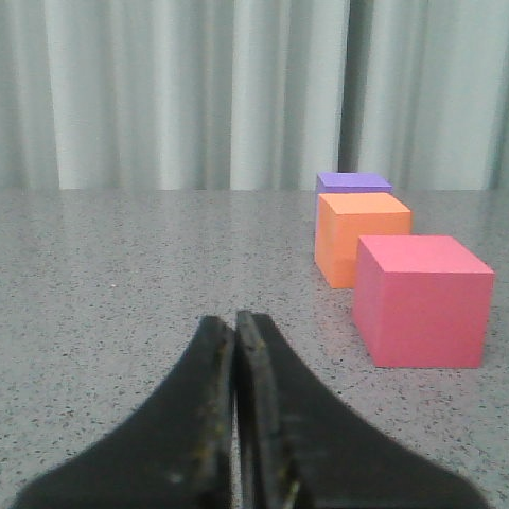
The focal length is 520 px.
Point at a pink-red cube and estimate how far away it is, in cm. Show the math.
Pixel: (424, 288)
Edges: (354, 299), (489, 303)
Apparent size = sqrt((489 - 354)**2 + (303 - 299)**2) = 135 px
Physical size ~ 8.0 cm
Depth = focal length * physical size / apparent size = 520 * 8.0 / 135 = 30.8 cm
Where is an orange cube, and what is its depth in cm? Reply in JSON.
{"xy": [349, 216], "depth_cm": 38.6}
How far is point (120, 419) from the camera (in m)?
0.257
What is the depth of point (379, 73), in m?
0.677
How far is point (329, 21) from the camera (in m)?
0.653
